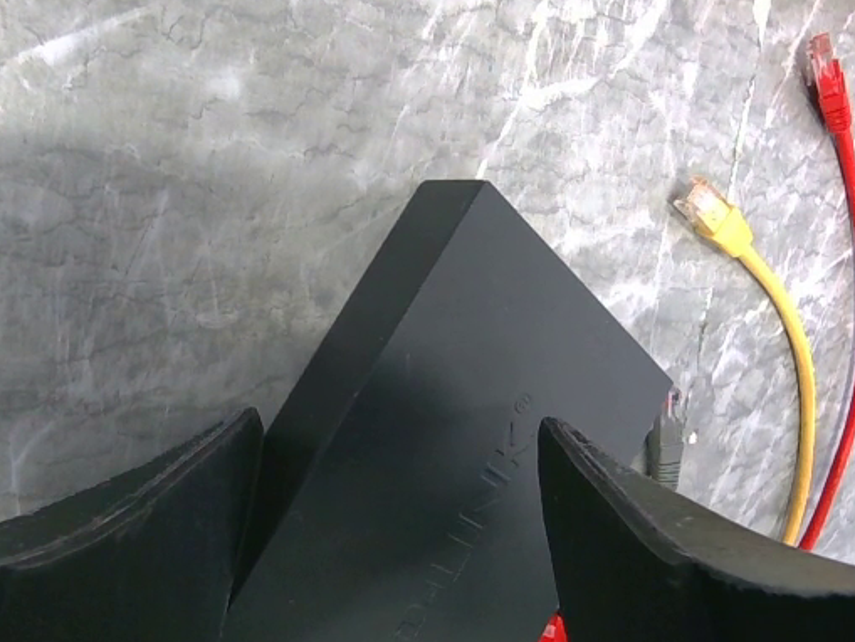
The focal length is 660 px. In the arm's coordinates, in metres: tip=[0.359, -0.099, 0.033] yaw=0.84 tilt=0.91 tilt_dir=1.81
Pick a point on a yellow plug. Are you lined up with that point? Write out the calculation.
Yellow plug: at (716, 221)
Spot straight below the gripper: (394, 430)
Error right in the image: about 0.140 m
Error up in the image: about 0.050 m
Image right, in the arm's axes = (cos(yaw), sin(yaw)) = (cos(0.84), sin(0.84)) = (0.667, 0.745)
Image up, in the arm's axes = (-sin(yaw), cos(yaw)) = (-0.745, 0.667)
Move = error right * image right + error up * image up = 0.140 * (0.667, 0.745) + 0.050 * (-0.745, 0.667) = (0.056, 0.138) m
Goal = tip + move = (0.359, -0.099) + (0.056, 0.138) = (0.415, 0.039) m
Length of the move = sqrt(0.056^2 + 0.138^2) = 0.149 m
Lined up (within 0.02 m)? 0.149 >= 0.02, so no
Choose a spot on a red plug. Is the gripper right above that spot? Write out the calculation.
Red plug: at (828, 74)
Spot straight below the gripper: (394, 430)
Error right in the image: about 0.209 m
Error up in the image: about 0.108 m
Image right, in the arm's axes = (cos(yaw), sin(yaw)) = (cos(0.84), sin(0.84)) = (0.667, 0.745)
Image up, in the arm's axes = (-sin(yaw), cos(yaw)) = (-0.745, 0.667)
Move = error right * image right + error up * image up = 0.209 * (0.667, 0.745) + 0.108 * (-0.745, 0.667) = (0.059, 0.228) m
Goal = tip + move = (0.359, -0.099) + (0.059, 0.228) = (0.418, 0.129) m
Length of the move = sqrt(0.059^2 + 0.228^2) = 0.236 m
Lined up (within 0.02 m)? 0.236 >= 0.02, so no
